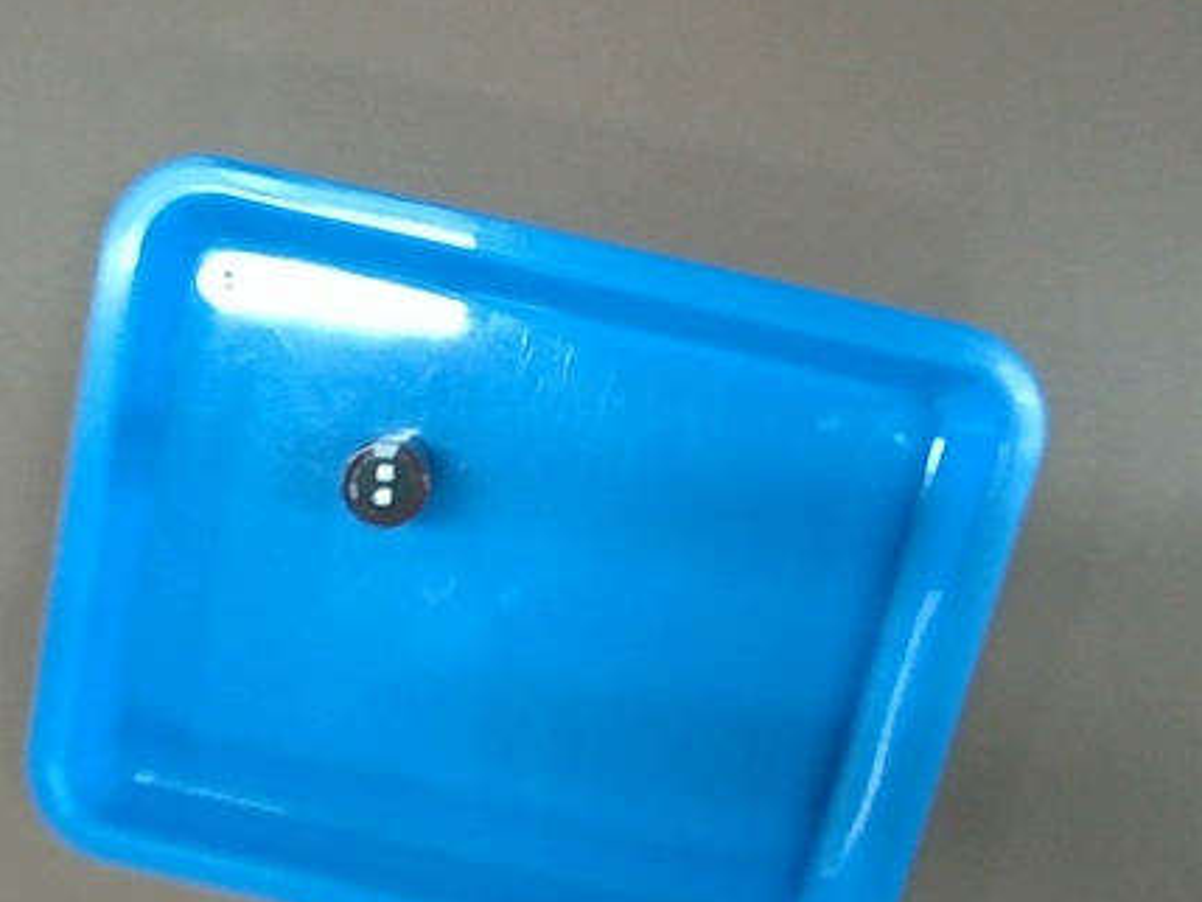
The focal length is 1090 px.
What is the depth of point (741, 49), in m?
0.384
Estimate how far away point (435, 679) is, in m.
0.430
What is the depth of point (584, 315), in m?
0.401
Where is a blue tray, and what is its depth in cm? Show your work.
Location: (609, 712)
Endpoints: (67, 486), (963, 692)
Apparent span = sqrt((963 - 67)**2 + (692 - 486)**2) = 919 px
Actual span ~ 33.4 cm
Distance = focal length * actual span / apparent span = 1090 * 33.4 / 919 = 39.6 cm
